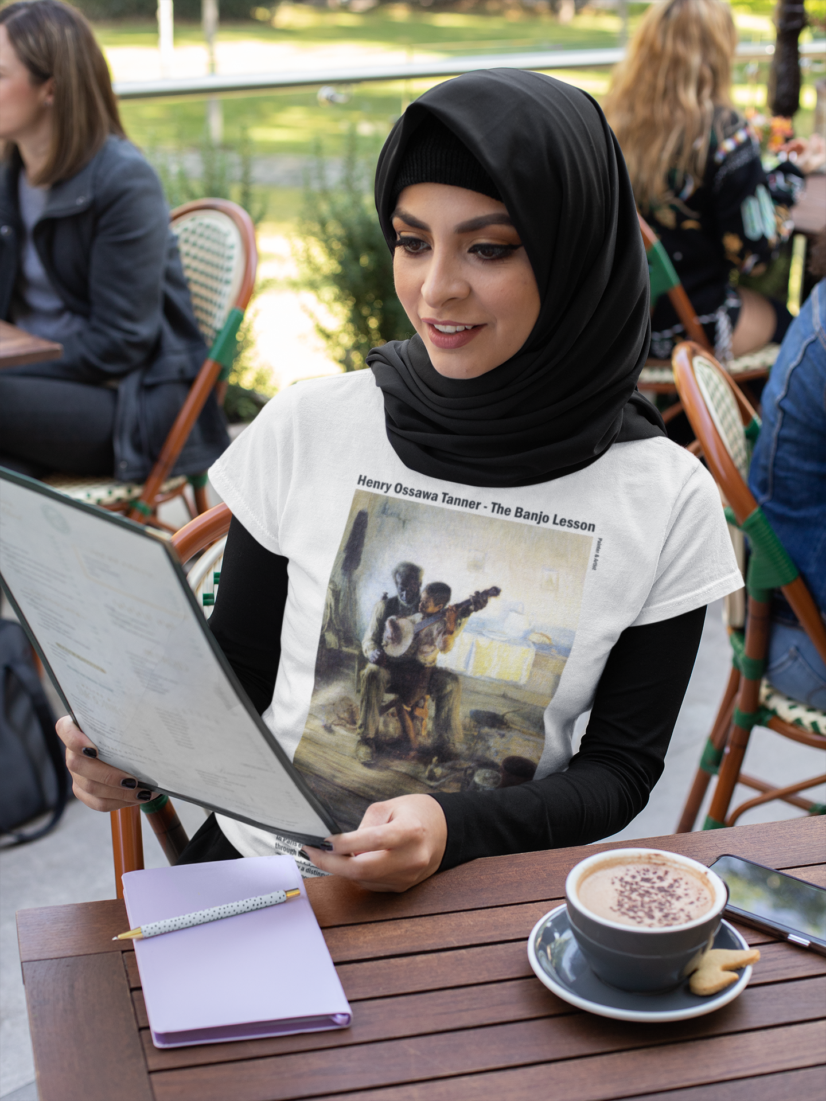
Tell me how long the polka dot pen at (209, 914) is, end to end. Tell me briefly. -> Lengthwise, the polka dot pen at (209, 914) comes in at around 13.7 cm.
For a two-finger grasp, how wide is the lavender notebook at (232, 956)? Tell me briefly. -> The lavender notebook at (232, 956) has a width of 14.9 cm.
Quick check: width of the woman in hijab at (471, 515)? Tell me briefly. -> The width across the woman in hijab at (471, 515) works out to 46.7 cm.
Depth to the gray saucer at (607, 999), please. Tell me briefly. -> The gray saucer at (607, 999) lies at roughly 114.8 cm from the camera.
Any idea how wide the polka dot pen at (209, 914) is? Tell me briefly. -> The width across the polka dot pen at (209, 914) works out to 0.8 cm.
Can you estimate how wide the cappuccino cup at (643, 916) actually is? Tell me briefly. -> The span of the cappuccino cup at (643, 916) from edge to edge is 10.1 cm.
